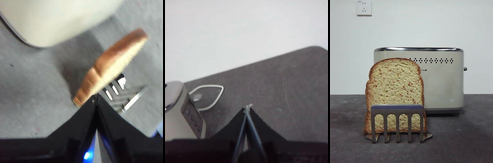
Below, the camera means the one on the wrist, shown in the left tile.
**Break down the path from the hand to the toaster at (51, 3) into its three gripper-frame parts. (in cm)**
Left: 5.6 cm, up: 5.7 cm and forward: 13.7 cm.

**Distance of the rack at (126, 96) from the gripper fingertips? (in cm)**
26.7 cm.

